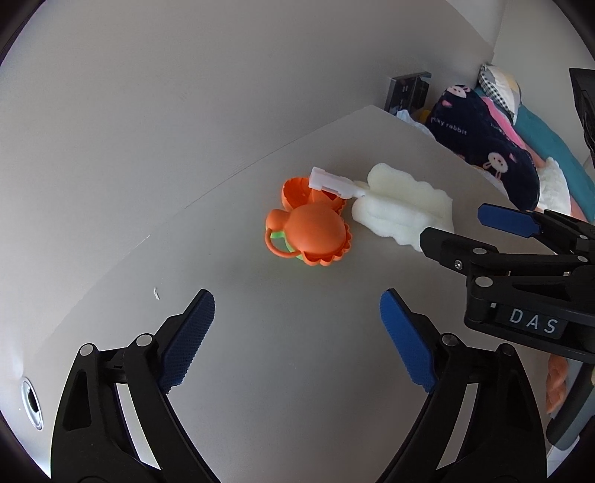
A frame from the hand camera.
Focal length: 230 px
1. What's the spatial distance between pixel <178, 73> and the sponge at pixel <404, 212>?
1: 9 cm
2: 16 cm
2
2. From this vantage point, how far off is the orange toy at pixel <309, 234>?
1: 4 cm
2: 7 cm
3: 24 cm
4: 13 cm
4
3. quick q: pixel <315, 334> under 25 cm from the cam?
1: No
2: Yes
2
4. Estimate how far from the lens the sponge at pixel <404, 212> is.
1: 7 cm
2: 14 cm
2
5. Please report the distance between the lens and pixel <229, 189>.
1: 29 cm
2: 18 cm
2
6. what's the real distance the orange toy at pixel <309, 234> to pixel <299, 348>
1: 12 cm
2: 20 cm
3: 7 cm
3
